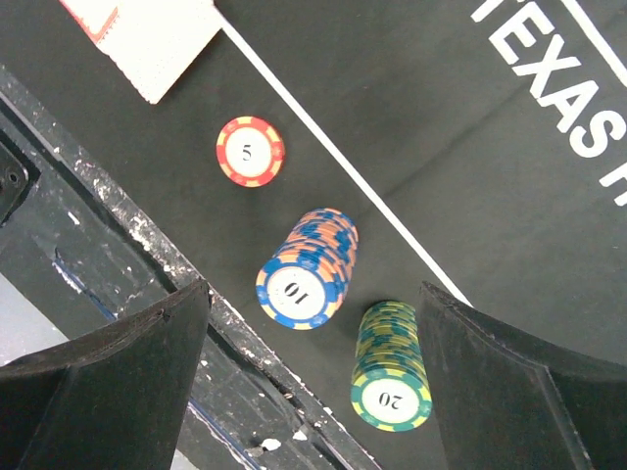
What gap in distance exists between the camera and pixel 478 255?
0.728 ft

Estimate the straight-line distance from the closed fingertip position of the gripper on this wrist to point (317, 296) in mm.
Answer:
31

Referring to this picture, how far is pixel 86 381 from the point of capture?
6.9 centimetres

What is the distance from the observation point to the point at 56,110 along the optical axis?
257mm

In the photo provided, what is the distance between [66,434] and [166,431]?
4.8cm

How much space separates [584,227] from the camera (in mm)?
203

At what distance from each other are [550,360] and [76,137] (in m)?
0.29

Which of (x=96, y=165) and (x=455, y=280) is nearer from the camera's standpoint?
(x=455, y=280)

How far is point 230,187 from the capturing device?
0.24 meters

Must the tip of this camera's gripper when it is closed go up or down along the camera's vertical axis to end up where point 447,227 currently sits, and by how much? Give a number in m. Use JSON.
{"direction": "up", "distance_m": 0.026}

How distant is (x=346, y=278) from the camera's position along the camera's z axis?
187mm

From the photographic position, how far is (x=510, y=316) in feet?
0.76

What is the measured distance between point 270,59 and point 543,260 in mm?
189

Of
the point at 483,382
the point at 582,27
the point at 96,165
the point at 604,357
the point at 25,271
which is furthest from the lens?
the point at 25,271

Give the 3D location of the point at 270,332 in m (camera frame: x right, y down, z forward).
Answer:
(-0.031, 0.068, 0.277)

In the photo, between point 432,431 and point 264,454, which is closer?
point 432,431

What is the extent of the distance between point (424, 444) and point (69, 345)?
0.880 feet

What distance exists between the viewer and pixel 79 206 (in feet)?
0.94

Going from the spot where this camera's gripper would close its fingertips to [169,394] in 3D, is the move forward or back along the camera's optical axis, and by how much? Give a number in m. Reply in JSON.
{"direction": "back", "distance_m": 0.039}

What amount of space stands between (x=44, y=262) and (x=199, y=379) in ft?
0.52

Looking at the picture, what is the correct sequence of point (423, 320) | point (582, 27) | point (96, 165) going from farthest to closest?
1. point (96, 165)
2. point (582, 27)
3. point (423, 320)

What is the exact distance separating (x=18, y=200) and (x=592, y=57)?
37.7cm

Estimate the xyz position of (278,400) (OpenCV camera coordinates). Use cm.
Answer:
(-2.8, 13.1, 30.9)

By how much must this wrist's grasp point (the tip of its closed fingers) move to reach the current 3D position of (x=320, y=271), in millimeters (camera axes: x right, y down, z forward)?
(5, -5, 26)

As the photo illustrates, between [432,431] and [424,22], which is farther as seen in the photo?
[432,431]

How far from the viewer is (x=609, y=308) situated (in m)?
0.21

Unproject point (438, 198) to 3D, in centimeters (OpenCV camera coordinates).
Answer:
(7.0, -2.3, 21.6)
